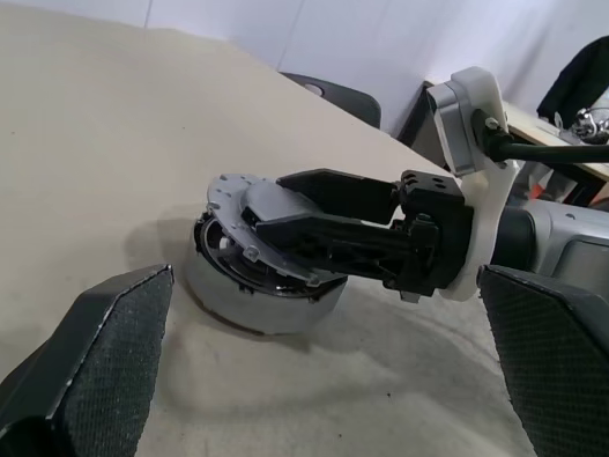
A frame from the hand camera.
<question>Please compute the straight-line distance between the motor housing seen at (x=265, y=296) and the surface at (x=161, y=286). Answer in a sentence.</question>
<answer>The distance is about 132 millimetres.</answer>
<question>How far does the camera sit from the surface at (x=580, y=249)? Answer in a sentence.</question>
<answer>The surface at (x=580, y=249) sits about 229 millimetres away.</answer>
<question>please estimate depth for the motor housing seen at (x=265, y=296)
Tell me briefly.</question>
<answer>227 millimetres.</answer>
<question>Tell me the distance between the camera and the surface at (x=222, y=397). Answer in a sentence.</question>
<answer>It's roughly 201 millimetres from the lens.</answer>
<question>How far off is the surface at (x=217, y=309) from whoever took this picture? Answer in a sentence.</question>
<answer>Its depth is about 239 millimetres.</answer>
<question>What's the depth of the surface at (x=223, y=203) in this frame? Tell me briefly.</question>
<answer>Close to 245 millimetres.</answer>
